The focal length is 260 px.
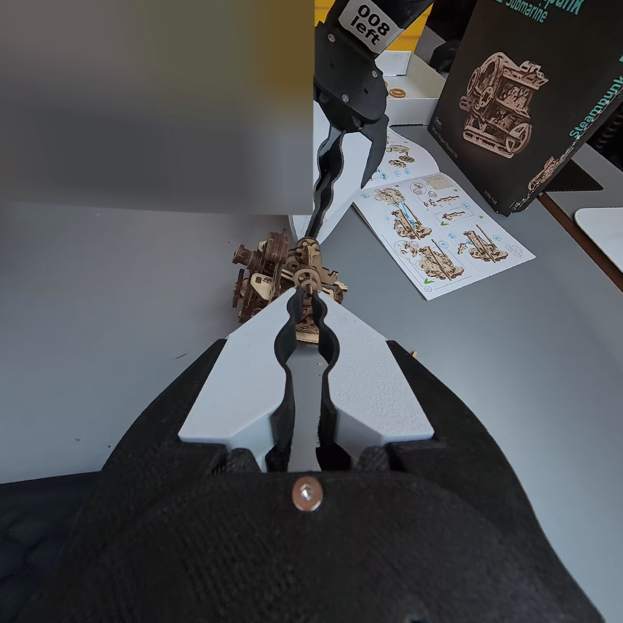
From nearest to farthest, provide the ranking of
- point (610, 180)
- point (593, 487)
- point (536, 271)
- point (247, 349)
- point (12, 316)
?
point (247, 349), point (593, 487), point (12, 316), point (536, 271), point (610, 180)

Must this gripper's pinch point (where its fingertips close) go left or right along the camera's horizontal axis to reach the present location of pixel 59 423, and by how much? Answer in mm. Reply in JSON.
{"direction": "left", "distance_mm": 149}

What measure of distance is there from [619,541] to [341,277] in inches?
9.28

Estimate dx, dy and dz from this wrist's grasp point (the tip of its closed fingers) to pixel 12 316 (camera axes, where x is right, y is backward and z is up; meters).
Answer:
(-0.213, -0.035, -0.017)

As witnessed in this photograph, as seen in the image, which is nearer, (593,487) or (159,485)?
(159,485)

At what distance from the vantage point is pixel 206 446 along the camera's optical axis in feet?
0.205

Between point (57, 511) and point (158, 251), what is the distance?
18.3 cm

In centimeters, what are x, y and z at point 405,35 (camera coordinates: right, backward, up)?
(16.0, -44.5, 46.9)

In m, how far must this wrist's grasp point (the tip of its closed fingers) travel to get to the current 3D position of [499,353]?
0.166

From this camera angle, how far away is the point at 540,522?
5.96 inches

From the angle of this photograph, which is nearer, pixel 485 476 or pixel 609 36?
pixel 485 476

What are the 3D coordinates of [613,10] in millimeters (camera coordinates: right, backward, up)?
(213, -184, 212)

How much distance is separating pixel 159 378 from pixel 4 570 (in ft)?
0.313

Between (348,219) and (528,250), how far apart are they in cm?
18.9

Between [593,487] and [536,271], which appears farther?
[536,271]

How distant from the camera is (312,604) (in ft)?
0.125

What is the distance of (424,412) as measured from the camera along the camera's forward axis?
7.0 centimetres

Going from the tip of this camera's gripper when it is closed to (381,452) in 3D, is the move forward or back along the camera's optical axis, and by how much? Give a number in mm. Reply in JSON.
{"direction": "back", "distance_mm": 93}

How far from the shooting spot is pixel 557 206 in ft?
1.037

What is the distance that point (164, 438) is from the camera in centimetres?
6.4

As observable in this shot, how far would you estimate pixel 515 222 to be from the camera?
11.54 inches

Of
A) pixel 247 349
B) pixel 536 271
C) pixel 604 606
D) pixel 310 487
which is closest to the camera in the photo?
pixel 310 487

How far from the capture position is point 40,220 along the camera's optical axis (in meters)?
0.237

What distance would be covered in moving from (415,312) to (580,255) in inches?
8.26

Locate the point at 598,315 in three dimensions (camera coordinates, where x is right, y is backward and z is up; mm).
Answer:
(257, -234, -3)

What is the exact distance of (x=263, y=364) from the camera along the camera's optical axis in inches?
3.34

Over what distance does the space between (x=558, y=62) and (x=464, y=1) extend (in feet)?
11.564
